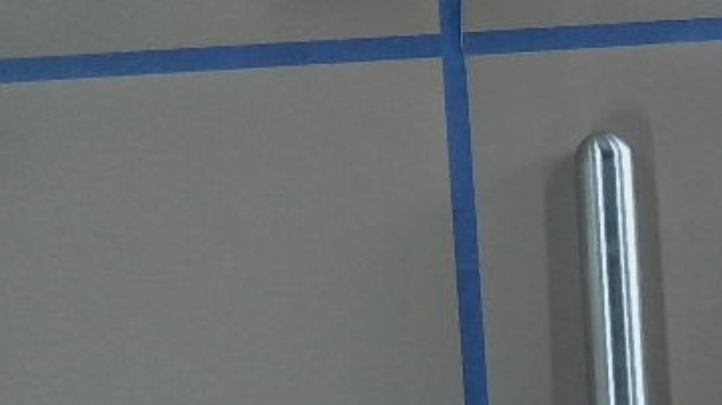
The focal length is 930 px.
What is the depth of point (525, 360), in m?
0.386
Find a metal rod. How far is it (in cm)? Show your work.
Pixel: (605, 170)
Edge pixels: (590, 354), (644, 351)
Span in the image = √((644 − 590)² + (354 − 351)²) = 54 px
Physical span ≈ 2.2 cm
Distance = focal length × physical span / span in the image = 930 × 2.2 / 54 = 37.9 cm
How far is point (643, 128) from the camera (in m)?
0.390
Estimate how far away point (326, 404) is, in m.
0.381
